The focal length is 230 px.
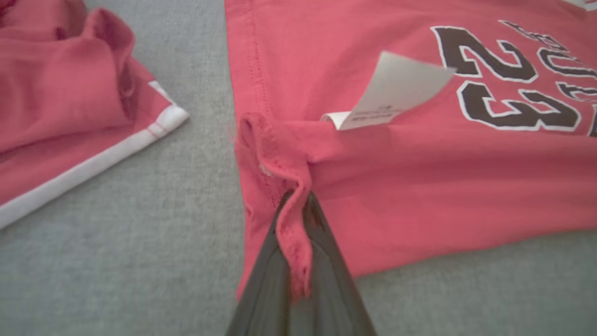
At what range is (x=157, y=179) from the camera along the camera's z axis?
102 millimetres

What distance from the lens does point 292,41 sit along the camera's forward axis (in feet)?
0.485

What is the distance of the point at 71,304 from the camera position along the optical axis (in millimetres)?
81

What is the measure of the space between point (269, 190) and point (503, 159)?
12.5cm

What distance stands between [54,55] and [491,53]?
266 mm

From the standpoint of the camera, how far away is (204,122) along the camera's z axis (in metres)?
0.115

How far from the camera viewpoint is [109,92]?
0.089 m

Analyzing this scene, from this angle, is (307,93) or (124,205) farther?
(307,93)

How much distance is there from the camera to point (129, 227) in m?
0.093

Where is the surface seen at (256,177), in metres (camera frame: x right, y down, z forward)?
(-0.019, 0.000, 0.102)

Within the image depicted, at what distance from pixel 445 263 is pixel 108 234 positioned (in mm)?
148

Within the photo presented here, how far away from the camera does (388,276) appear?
99 mm

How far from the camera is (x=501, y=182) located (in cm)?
11.7

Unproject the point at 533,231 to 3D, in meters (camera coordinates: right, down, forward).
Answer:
(0.119, 0.027, 0.109)

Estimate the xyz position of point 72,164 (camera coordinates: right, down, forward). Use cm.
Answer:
(-9.5, -0.6, 9.2)

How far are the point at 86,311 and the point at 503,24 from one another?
330 millimetres

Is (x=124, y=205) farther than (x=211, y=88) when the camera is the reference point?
No

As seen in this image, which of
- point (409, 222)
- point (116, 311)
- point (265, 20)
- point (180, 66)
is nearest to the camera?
point (116, 311)

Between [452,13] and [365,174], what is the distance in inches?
6.92

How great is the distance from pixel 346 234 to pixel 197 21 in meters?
0.163

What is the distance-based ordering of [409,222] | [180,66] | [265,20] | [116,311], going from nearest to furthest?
[116,311] < [409,222] < [180,66] < [265,20]

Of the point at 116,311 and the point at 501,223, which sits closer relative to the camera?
the point at 116,311

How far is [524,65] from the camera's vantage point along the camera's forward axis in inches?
6.32
